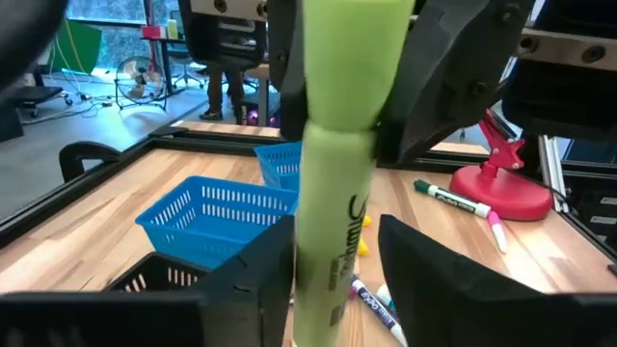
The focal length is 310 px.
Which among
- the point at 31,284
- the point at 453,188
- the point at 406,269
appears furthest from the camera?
the point at 453,188

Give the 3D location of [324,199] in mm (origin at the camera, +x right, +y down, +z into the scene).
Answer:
(3, 5, 73)

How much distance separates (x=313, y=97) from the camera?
63 millimetres

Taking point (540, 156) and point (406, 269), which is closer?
point (406, 269)

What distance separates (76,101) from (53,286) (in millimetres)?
4624

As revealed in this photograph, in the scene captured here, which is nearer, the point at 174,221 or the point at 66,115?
the point at 174,221

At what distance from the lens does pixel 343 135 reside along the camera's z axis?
65 millimetres

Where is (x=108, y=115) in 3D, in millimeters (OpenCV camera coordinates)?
(-2402, -731, 3684)

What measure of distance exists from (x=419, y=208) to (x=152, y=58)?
478.3cm

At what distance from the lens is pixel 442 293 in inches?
2.58

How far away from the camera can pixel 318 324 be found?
0.099 meters

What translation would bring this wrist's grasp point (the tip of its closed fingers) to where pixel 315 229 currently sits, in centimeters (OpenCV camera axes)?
(-0.9, -0.6, -3.0)

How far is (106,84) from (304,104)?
5.512 m

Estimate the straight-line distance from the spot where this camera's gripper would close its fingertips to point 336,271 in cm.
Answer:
2.4

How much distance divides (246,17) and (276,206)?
285 millimetres

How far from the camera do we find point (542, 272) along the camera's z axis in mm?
361

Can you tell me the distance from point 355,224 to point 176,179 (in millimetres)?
503

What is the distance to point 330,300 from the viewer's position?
0.305 feet

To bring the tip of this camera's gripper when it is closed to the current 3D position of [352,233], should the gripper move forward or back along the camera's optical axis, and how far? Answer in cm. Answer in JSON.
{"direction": "back", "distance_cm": 2.9}

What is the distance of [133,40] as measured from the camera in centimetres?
445.5

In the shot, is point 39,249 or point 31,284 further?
point 39,249

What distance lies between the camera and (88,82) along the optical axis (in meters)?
4.540

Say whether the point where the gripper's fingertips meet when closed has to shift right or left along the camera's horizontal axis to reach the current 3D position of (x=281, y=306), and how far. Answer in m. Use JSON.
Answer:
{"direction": "left", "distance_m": 0.018}

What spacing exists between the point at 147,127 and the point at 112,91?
1.520m

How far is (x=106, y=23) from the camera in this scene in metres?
4.426

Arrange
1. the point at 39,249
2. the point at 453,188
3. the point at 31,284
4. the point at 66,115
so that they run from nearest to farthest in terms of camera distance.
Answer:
the point at 31,284, the point at 39,249, the point at 453,188, the point at 66,115

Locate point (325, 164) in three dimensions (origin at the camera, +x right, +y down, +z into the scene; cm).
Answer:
(0.3, -0.3, 6.8)
